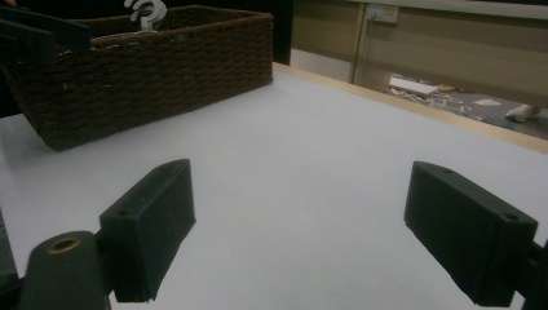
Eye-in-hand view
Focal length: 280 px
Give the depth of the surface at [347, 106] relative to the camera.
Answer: 46.3 centimetres
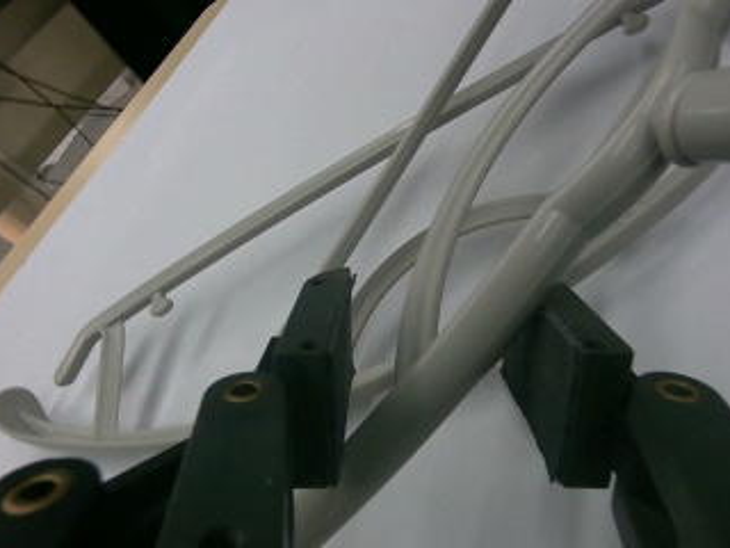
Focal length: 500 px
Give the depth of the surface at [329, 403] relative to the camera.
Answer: 7.6 centimetres
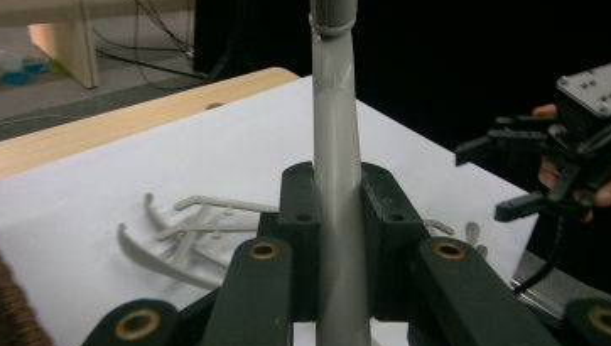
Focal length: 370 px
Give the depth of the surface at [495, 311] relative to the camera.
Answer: 5.4 centimetres
